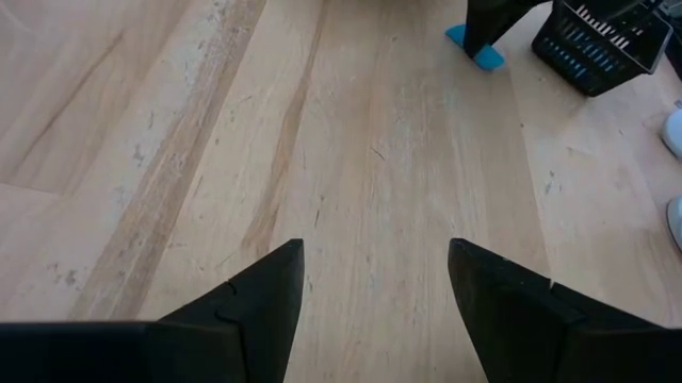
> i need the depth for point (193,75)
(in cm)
Estimated at 21.4 centimetres.
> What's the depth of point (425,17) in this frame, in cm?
33.6 centimetres or so.
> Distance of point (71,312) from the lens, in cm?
Depth: 14.0 centimetres.
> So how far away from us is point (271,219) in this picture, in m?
Looks like 0.186 metres.
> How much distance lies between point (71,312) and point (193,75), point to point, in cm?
Somewhere around 14.4 centimetres.
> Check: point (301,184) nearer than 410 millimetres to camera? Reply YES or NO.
YES.
